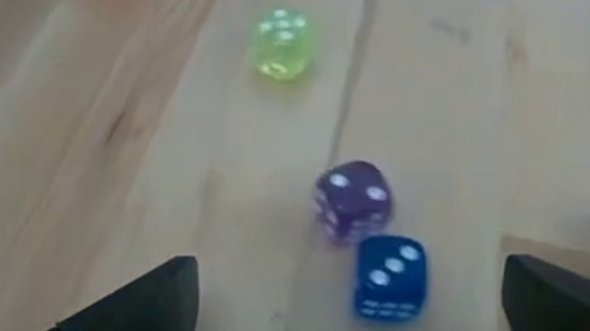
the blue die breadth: 1.4 cm
